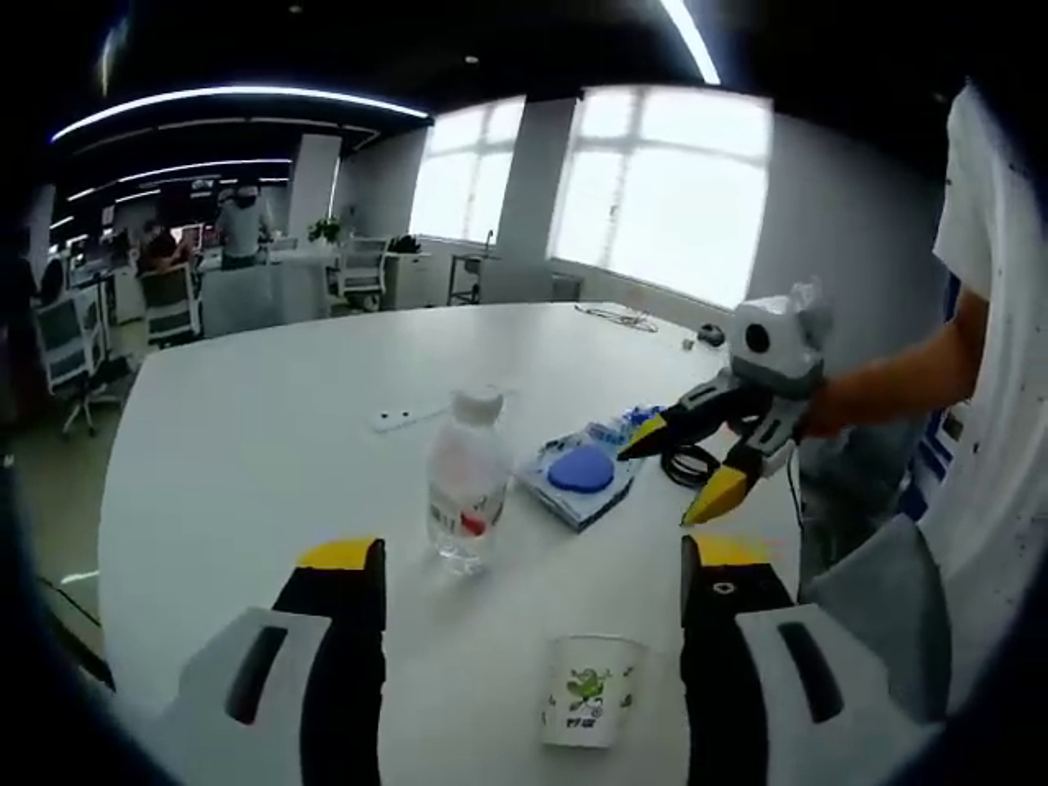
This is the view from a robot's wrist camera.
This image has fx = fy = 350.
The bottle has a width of 58 mm.
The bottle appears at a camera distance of 226 mm.
